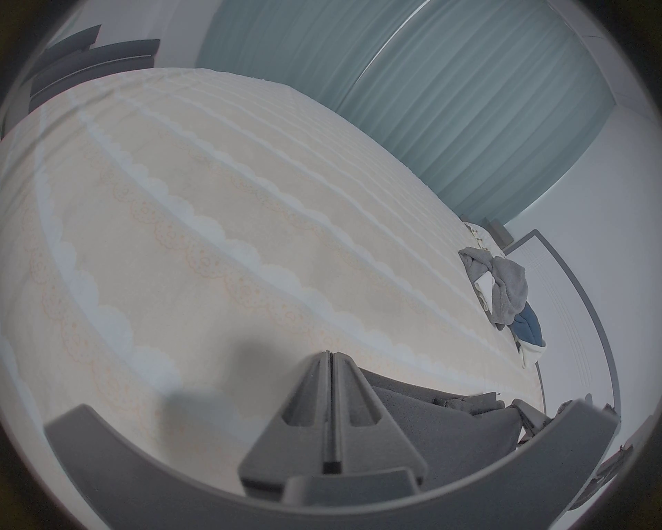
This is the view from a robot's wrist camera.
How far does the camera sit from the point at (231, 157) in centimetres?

14.9cm

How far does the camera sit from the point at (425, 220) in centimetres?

39.4cm

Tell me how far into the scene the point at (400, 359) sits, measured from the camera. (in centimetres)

12.5cm

